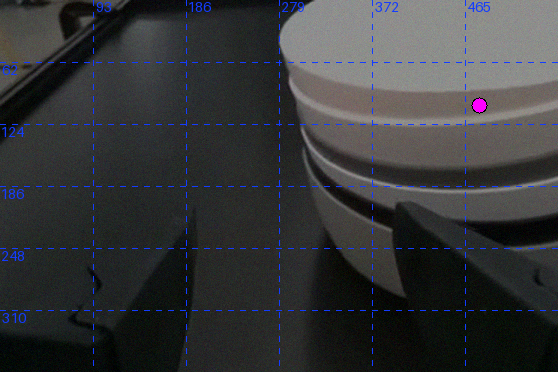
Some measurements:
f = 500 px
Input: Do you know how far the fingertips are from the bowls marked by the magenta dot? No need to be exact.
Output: I estimate 0.10 meters.
